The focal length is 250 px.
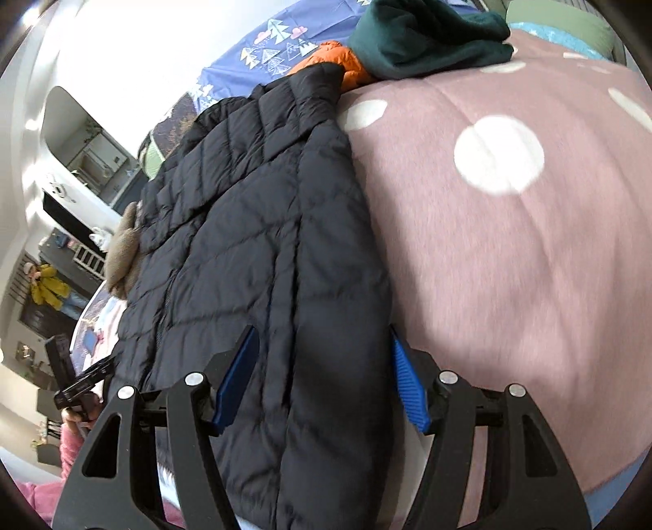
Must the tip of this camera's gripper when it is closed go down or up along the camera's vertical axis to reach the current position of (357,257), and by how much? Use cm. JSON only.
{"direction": "up", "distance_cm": 4.1}

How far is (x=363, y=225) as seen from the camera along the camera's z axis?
14.3 centimetres

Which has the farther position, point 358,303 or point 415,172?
point 415,172

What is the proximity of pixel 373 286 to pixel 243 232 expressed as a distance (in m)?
0.140

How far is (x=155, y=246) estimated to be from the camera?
40.5 centimetres

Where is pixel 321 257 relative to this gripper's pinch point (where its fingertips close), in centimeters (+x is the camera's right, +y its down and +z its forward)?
(-0.2, -4.2, 1.5)

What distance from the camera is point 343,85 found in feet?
1.123

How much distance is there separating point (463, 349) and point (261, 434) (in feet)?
0.353

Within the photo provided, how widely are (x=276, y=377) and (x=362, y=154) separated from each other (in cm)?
19.2

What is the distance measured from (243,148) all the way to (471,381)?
1.161 ft

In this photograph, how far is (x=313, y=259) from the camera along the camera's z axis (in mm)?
147

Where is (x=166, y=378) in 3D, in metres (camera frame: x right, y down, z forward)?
(-0.143, 0.102, 0.180)

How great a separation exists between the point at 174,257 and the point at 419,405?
339 millimetres

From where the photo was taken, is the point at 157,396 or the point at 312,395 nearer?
the point at 157,396

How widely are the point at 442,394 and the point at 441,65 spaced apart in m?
0.373

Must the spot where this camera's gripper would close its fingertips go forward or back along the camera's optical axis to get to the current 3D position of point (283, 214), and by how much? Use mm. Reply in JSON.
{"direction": "forward", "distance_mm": 62}

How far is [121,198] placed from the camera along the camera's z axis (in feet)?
7.812

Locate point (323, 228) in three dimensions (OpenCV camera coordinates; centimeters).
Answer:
(0.0, -2.3, 15.3)

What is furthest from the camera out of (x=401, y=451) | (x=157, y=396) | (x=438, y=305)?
(x=438, y=305)

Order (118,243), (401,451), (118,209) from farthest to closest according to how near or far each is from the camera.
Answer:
(118,209)
(118,243)
(401,451)

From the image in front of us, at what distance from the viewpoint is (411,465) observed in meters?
0.079

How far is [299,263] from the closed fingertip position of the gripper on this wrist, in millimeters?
49

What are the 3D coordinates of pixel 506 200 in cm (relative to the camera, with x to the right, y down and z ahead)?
(10.7, -3.8, 11.4)

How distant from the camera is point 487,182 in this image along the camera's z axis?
0.125 metres

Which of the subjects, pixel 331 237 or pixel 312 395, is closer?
pixel 312 395

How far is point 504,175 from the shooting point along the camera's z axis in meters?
0.122

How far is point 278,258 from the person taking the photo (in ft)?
0.562
